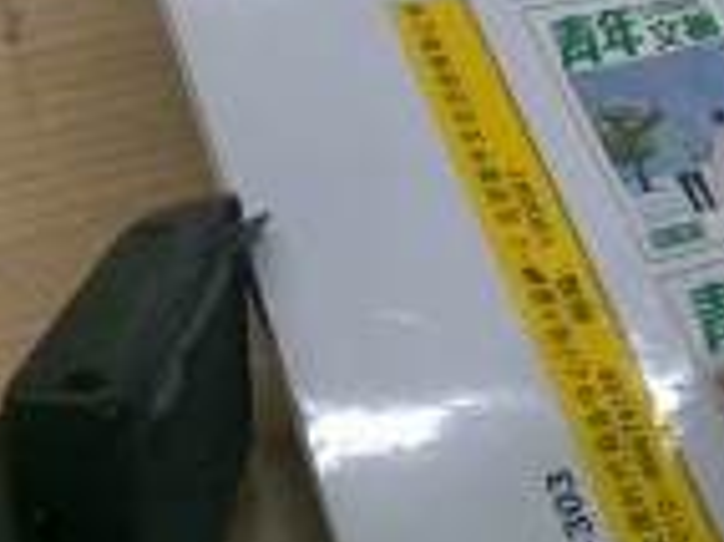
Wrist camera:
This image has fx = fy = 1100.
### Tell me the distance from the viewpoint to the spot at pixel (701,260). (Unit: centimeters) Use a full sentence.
The distance between the lens and the spot at pixel (701,260) is 10.0 centimeters.

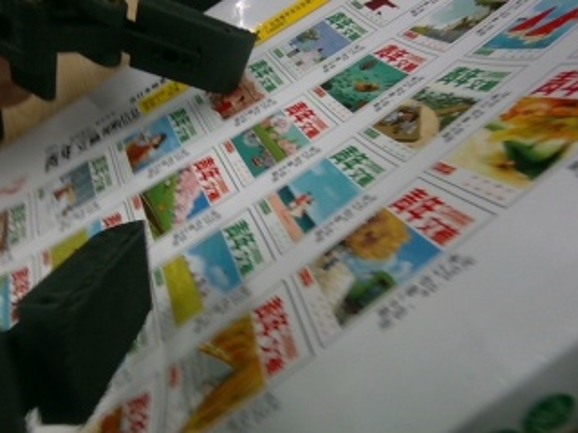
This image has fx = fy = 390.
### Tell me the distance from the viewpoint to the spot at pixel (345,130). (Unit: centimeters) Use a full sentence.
The distance between the lens and the spot at pixel (345,130) is 12.5 centimeters.

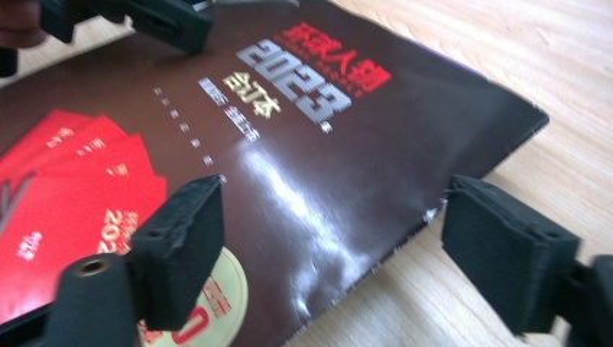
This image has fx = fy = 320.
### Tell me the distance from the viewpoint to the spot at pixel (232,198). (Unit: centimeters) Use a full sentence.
The distance between the lens and the spot at pixel (232,198) is 12.9 centimeters.

